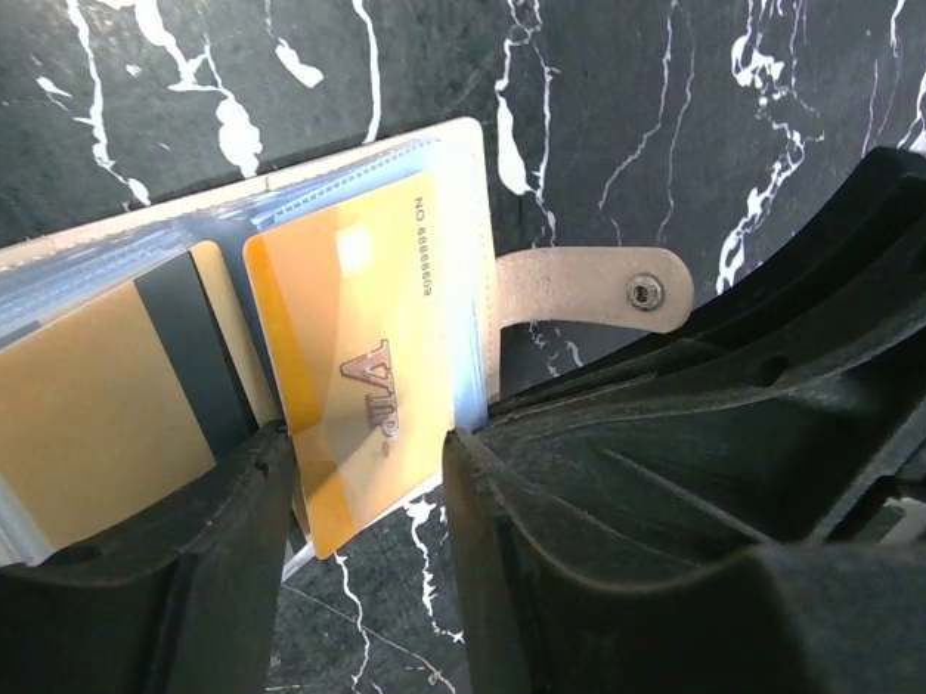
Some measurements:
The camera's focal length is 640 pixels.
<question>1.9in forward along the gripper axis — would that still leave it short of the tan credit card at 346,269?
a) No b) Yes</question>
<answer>a</answer>
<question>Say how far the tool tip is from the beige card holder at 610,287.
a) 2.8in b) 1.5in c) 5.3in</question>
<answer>a</answer>
